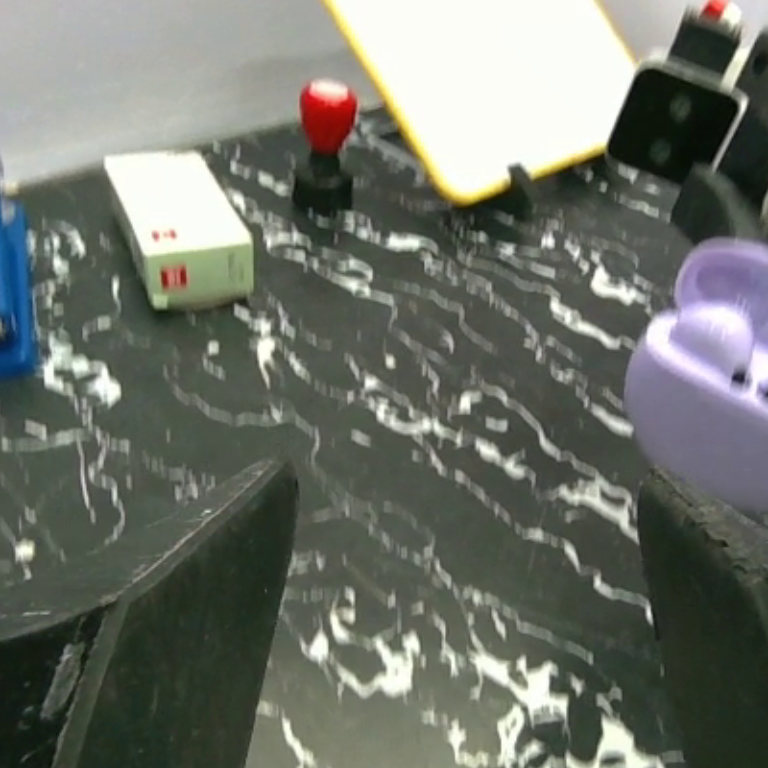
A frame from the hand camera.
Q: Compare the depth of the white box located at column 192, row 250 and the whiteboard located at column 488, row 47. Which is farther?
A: The whiteboard.
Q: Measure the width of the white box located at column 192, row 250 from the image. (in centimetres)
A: Approximately 5.8 centimetres.
